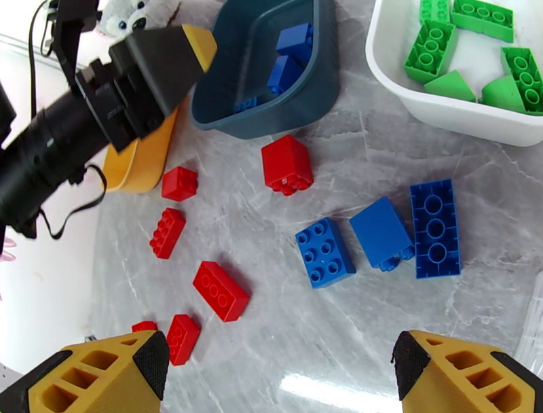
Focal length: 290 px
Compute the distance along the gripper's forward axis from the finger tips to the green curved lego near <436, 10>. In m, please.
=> The green curved lego near <436, 10> is 0.186 m ahead.
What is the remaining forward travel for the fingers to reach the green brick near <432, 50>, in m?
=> Around 0.173 m to go.
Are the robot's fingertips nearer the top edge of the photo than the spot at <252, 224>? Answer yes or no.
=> No.
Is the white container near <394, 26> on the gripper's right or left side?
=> I'd say right.
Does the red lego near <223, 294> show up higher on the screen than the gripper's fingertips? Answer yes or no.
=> Yes.
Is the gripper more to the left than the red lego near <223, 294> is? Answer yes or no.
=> No
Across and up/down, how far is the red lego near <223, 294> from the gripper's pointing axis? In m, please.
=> The alignment correction needed for the red lego near <223, 294> in the gripper frame is 0.056 m left and 0.113 m down.
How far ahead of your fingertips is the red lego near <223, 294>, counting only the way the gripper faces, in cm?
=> 14.3 cm or so.
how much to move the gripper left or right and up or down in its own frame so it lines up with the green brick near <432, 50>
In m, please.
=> The alignment correction needed for the green brick near <432, 50> in the end effector's frame is 0.131 m right and 0.118 m up.
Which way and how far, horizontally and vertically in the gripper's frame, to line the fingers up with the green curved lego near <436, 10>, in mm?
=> Aligning the claw with the green curved lego near <436, 10> in the gripper frame takes 144 mm right and 164 mm up.
